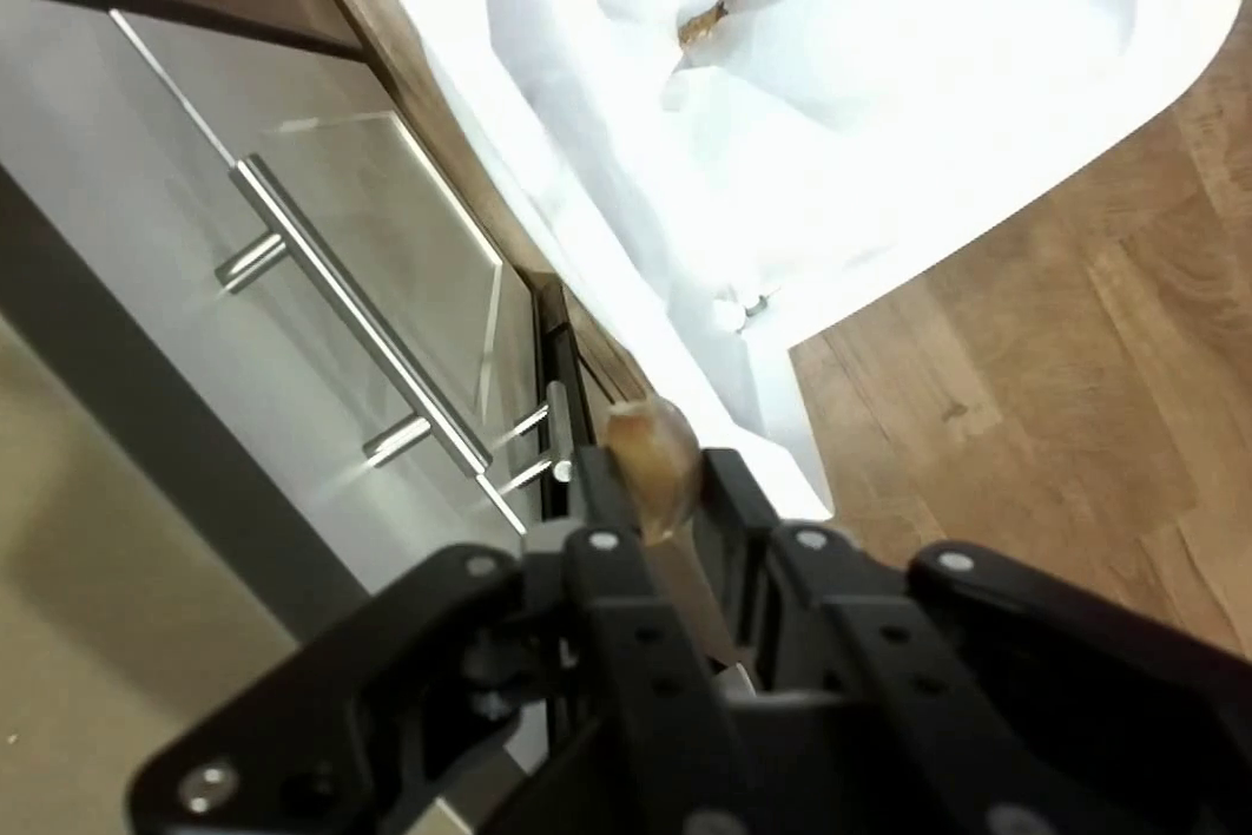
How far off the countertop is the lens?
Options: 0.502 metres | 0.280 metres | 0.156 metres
0.156 metres
